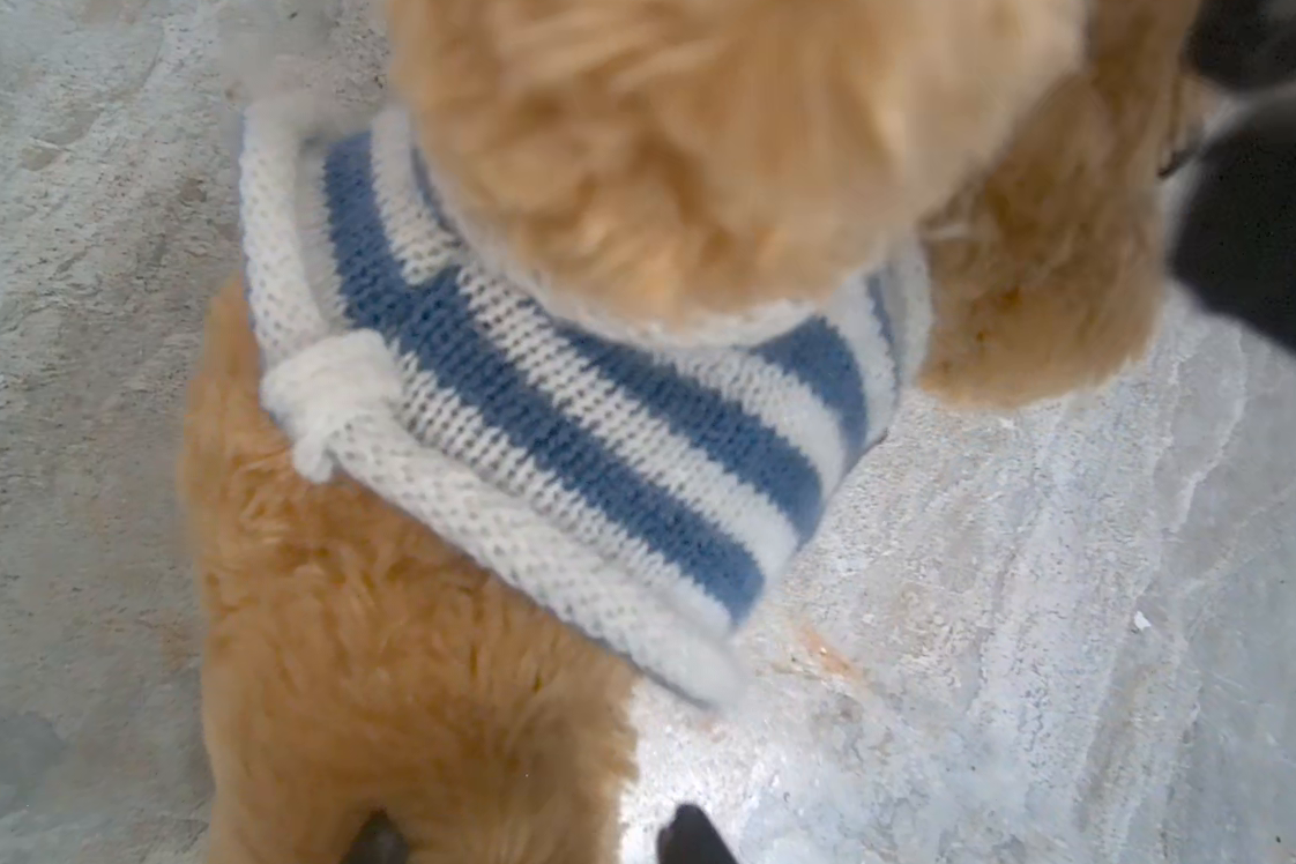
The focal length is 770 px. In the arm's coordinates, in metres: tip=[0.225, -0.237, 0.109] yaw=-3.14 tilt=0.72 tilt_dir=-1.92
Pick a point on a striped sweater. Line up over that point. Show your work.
Striped sweater: pixel (622, 464)
Going straight down, the gripper lands at: (526, 854)
Offset right in the picture ≈ 0.007 m
Offset up in the picture ≈ 0.043 m
Picture right, in the arm's axes = (cos(yaw), sin(yaw)) = (cos(-3.14), sin(-3.14)) = (-1.000, -0.002)
Picture up, in the arm's axes = (-sin(yaw), cos(yaw)) = (0.002, -1.000)
Move = offset right · picture right + offset up · picture up = 0.007 · (-1.000, -0.002) + 0.043 · (0.002, -1.000) = (-0.007, -0.043) m
Target = tip + move = (0.225, -0.237) + (-0.007, -0.043) = (0.218, -0.280) m
Length of the move = √((-0.007)² + (-0.043)²) = 0.044 m
Lined up before moving (within 0.02 m)? 0.044 ≥ 0.02, so no
